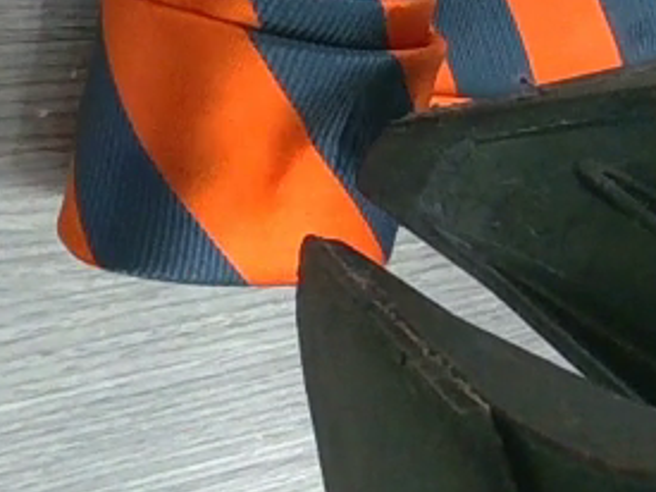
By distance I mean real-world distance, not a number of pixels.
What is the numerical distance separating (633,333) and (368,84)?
0.052 meters

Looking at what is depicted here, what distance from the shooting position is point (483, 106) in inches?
6.37

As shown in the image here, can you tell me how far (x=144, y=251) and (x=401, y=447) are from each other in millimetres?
76

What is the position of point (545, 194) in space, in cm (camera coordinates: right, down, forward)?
(3.0, -0.8, 16.0)

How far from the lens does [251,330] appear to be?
23.8 centimetres

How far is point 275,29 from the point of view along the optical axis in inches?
6.36

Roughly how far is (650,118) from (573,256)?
0.024m

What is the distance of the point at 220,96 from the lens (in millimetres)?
161

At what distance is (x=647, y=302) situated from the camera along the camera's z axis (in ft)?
0.519

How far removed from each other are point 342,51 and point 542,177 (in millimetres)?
35

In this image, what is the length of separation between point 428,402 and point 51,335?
0.414ft

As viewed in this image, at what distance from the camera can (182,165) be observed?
0.539ft

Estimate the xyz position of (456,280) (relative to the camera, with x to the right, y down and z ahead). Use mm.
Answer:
(31, 8, 276)

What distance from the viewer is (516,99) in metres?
0.161

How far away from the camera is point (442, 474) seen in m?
0.094

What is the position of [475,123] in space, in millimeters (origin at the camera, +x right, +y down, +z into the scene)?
(21, -19, 161)

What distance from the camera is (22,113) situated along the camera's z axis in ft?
0.595
